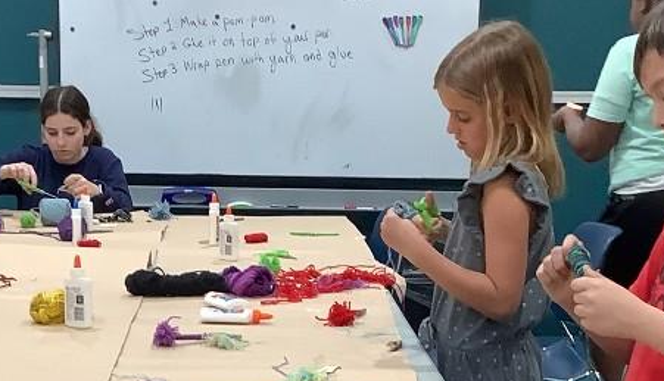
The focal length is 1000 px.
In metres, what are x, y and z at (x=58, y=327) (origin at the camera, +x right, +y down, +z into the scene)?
(-0.55, 0.28, 1.97)

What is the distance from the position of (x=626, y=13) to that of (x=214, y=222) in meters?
2.67

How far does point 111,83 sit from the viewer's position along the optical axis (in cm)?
442

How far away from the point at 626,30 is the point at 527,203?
11.1 feet

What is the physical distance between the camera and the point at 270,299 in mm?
2283

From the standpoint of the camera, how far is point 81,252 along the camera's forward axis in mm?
2715

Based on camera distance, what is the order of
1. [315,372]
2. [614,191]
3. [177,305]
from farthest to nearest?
1. [614,191]
2. [177,305]
3. [315,372]

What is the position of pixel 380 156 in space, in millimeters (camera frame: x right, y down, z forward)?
(212, -151, 4597)

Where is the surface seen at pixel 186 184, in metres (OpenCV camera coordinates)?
(-0.67, -0.03, 4.55)

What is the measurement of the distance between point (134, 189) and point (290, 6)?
1.08 m

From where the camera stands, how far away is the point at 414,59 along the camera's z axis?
454 cm

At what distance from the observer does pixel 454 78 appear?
192cm

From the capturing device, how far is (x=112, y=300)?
2.23 metres

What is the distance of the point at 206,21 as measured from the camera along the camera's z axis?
14.6 feet

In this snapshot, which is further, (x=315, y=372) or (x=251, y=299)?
(x=251, y=299)

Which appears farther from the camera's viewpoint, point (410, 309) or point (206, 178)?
point (206, 178)

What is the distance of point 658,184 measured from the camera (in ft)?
10.2

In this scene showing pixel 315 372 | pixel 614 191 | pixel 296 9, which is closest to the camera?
pixel 315 372

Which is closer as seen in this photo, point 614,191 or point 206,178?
point 614,191

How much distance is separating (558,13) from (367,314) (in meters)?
3.08

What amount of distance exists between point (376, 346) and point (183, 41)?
282 cm

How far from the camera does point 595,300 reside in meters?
1.24

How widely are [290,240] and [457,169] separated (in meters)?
1.68
